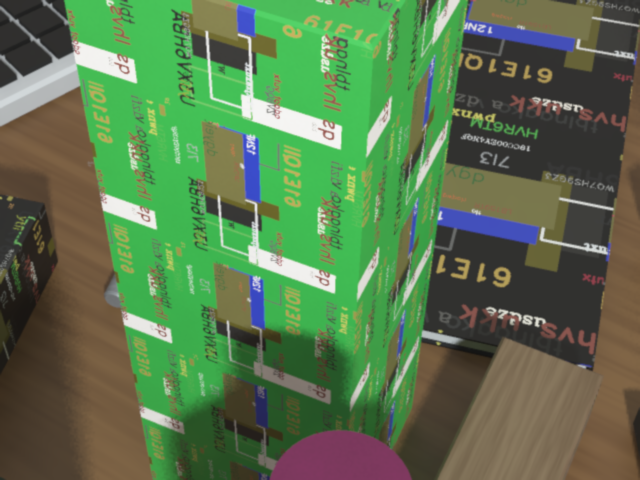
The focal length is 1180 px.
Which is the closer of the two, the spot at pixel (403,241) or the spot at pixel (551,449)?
The spot at pixel (403,241) is nearer the lens.
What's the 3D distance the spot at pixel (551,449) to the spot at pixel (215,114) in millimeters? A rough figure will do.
Just about 195 millimetres.
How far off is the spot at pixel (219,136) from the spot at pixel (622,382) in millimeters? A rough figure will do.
Roughly 246 millimetres in a straight line.
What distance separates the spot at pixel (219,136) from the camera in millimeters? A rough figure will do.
I'd say 273 millimetres.
